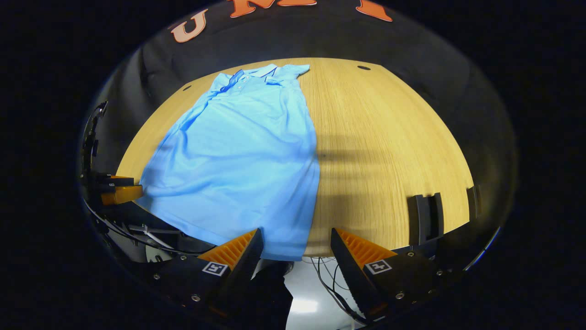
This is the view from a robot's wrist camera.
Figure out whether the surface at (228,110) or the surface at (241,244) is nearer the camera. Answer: The surface at (241,244), I think.
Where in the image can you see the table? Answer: (389,146)
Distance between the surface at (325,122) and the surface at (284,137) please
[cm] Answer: I'd say 7.9 centimetres.
